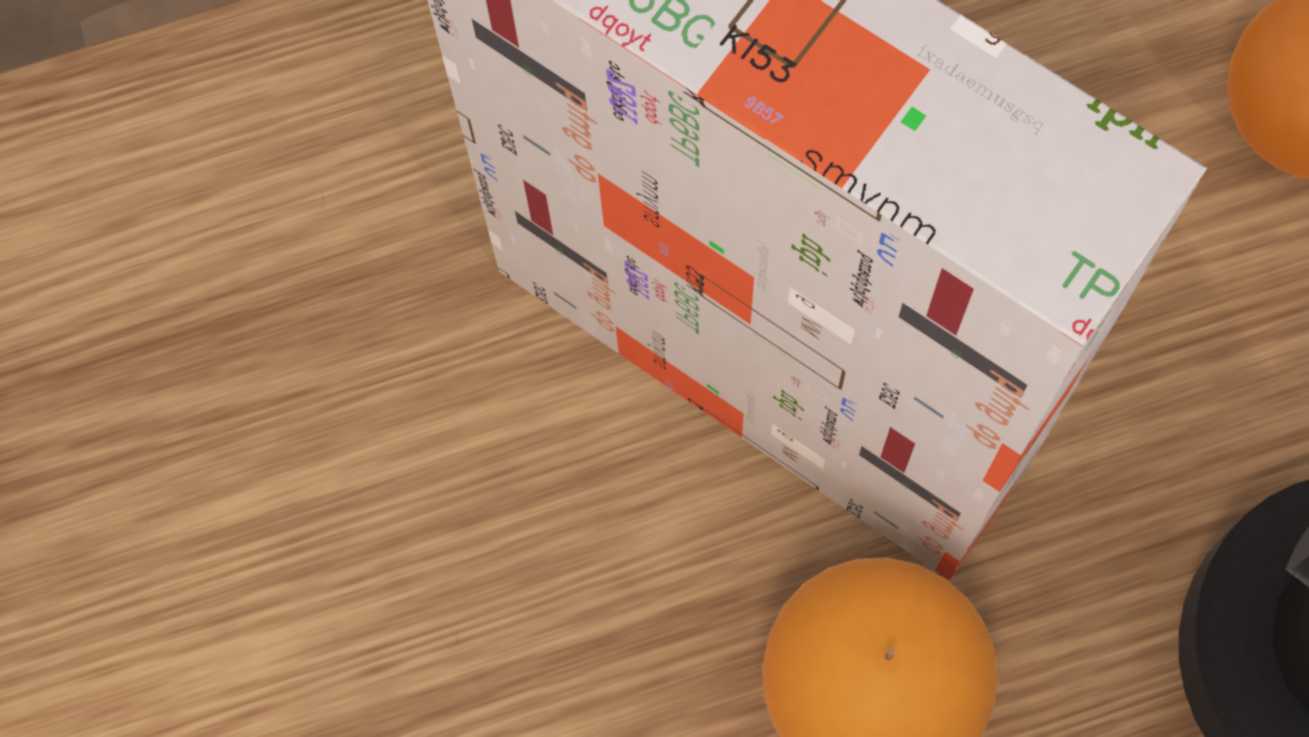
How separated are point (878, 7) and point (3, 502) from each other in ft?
1.369

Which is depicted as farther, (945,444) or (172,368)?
(172,368)

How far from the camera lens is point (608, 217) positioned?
653 mm

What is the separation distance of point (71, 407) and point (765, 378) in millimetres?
275

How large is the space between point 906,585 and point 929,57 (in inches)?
9.09

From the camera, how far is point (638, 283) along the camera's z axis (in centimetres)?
69.4

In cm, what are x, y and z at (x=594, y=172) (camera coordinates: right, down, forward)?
(-1.8, -5.9, 62.4)

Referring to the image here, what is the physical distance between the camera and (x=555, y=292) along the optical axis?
0.773m

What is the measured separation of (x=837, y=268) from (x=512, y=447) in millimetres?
249

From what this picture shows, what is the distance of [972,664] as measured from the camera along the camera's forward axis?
27.13 inches

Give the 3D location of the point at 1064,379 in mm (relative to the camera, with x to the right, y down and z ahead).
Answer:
(103, 3, 525)

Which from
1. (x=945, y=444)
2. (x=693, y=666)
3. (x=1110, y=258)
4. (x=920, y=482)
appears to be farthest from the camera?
(x=693, y=666)

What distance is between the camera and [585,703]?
2.466 feet

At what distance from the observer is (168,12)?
1.515 meters

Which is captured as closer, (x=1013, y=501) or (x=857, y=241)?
(x=857, y=241)

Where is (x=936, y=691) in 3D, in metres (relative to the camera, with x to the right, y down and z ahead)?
(0.092, 0.105, 0.680)

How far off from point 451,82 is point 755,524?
8.64 inches

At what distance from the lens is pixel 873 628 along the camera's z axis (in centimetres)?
68.4

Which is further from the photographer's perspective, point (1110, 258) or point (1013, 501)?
point (1013, 501)

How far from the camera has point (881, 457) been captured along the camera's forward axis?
2.246 ft

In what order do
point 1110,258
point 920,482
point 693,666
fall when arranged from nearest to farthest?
point 1110,258 < point 920,482 < point 693,666

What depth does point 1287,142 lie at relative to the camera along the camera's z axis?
764 millimetres

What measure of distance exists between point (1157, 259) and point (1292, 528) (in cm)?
12.3
